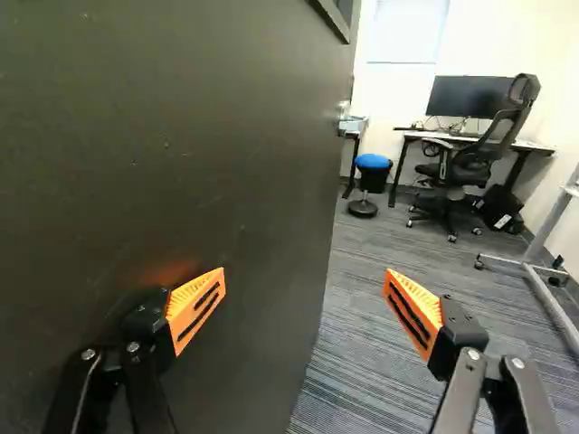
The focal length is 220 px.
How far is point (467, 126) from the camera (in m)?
2.319
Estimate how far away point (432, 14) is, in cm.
207.8
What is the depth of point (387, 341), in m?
1.092
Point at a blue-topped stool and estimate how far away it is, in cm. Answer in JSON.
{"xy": [374, 166], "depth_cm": 194.2}
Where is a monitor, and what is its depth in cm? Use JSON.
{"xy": [457, 95], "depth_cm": 209.3}
